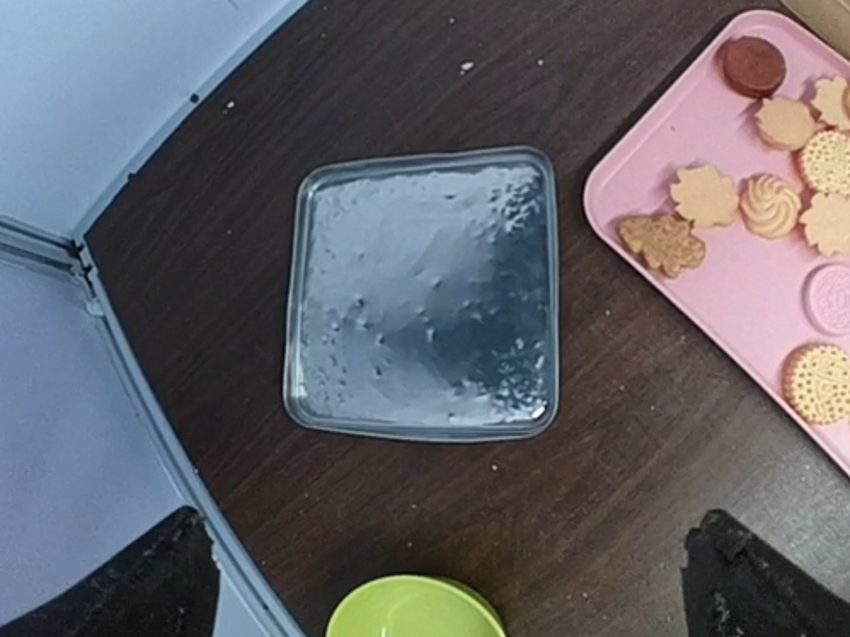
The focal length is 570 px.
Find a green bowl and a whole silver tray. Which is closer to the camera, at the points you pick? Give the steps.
Green bowl: at (401, 610), depth ~ 31.2 cm
Whole silver tray: at (423, 322), depth ~ 37.1 cm
Comparison: 31.2 < 37.1
Closer: green bowl
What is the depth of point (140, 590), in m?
0.07
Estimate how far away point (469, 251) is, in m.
0.37
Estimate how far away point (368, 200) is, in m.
0.40
